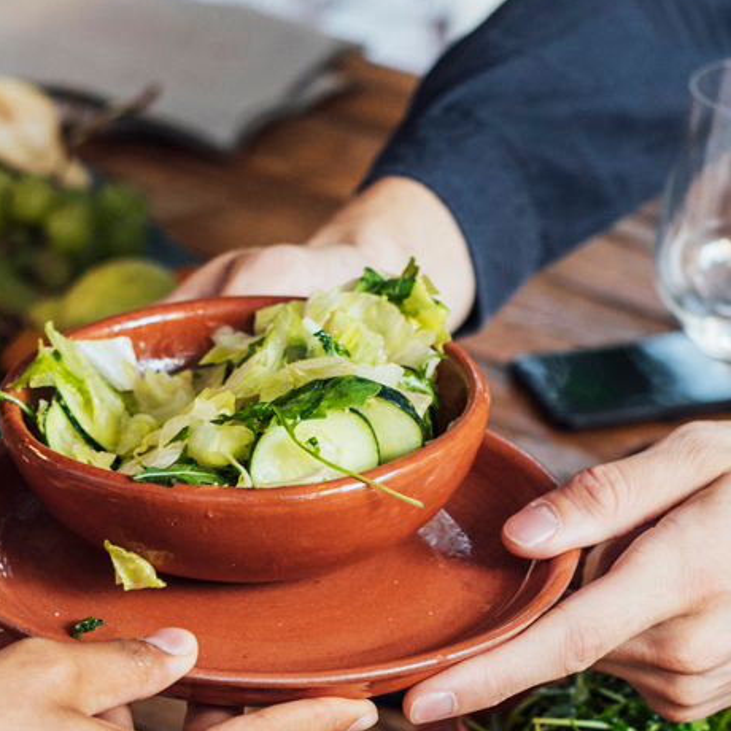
Find the depth of the terracotta bowl at pixel (248,514). A rough figure will do.

0.76 metres from the camera.

Find the depth of the salad bowl with lettuce at pixel (245,426). A rough figure will do.

0.79 metres from the camera.

Find the depth of the folded napkin at pixel (77,50). A rough figure will do.

1.43 metres from the camera.

Find the depth of the terracotta plate at pixel (270,620). A rough figure will do.

0.80 metres from the camera.

Find the depth of the spot at (617,118). A rough figure will do.

1.13 metres from the camera.

Find the depth of the spot at (717,202). A rough figure will do.

0.98 metres from the camera.

Has the spot at (340,3) got more than 1 metre of space between it and the camera? True or false?

true

